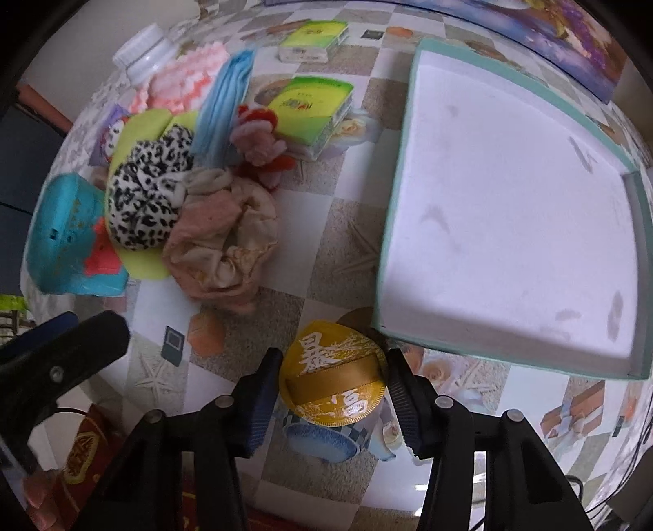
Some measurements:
Input: Distance of point (x=534, y=211) relative to point (x=401, y=89)?
[1] 16 mm
[2] 119 mm
[3] 60 mm
[4] 31 mm
Output: [2] 119 mm
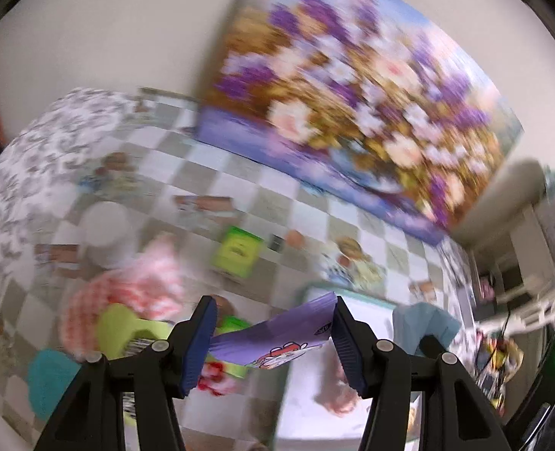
Input: Distance of point (x=110, y=297) relative to point (x=353, y=56)?
[1] 312 mm
[2] 466 mm
Output: [2] 466 mm
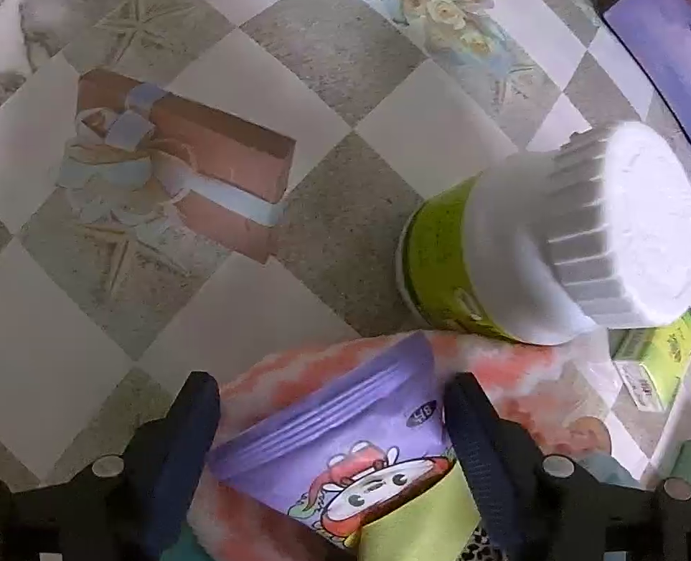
Input: Distance of point (x=200, y=128) relative to point (x=271, y=38)?
[1] 33 mm
[2] 54 mm
Output: [2] 54 mm
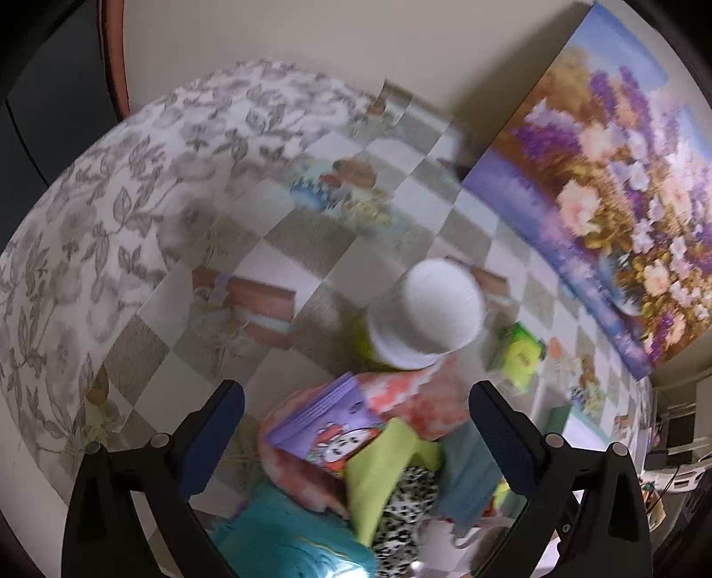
Input: Distance of point (x=161, y=129) relative to point (x=512, y=381)?
[1] 535 mm
[2] 976 mm
Output: [1] 535 mm
